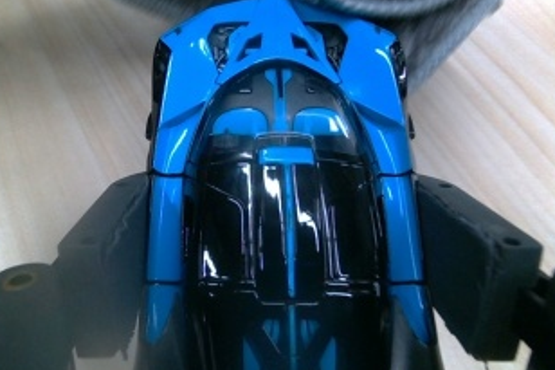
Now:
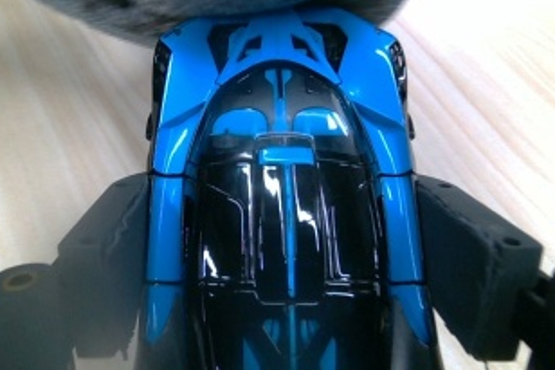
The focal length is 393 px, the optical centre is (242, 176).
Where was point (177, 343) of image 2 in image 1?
on the gripper
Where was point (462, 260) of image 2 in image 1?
on the gripper
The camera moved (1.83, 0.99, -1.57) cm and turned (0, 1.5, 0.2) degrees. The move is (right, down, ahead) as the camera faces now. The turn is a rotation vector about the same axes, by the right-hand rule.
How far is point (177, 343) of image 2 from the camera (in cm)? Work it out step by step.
In image 1: it moves with the camera, so can't triangulate
Depth by eye ~ 7.3 cm
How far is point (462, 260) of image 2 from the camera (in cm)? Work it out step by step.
In image 1: it moves with the camera, so can't triangulate
Depth by eye ~ 7.0 cm
